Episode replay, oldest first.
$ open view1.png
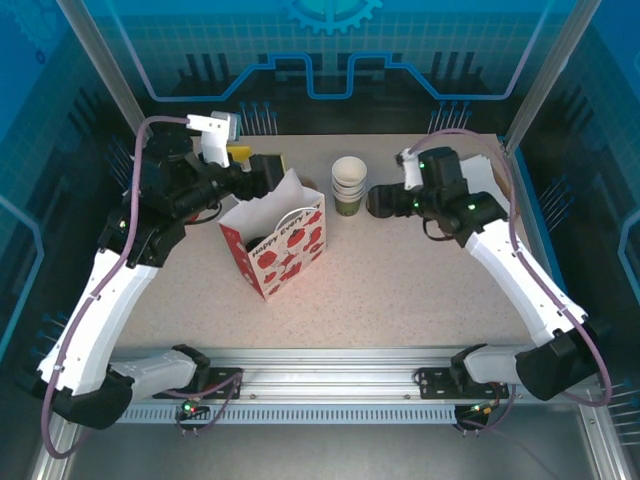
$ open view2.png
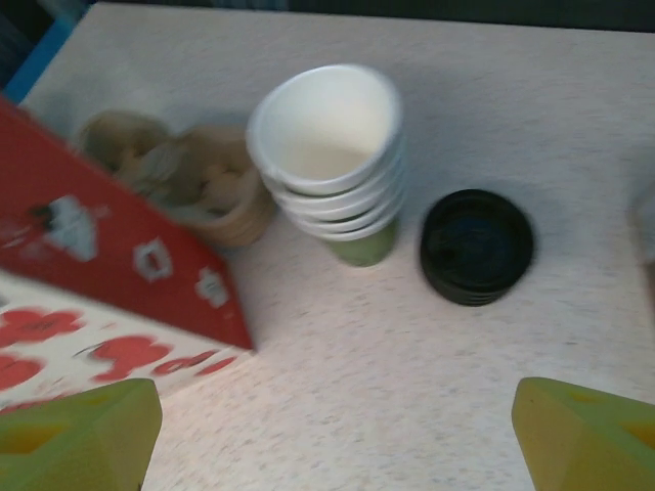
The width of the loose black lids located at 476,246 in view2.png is 8.5 cm.
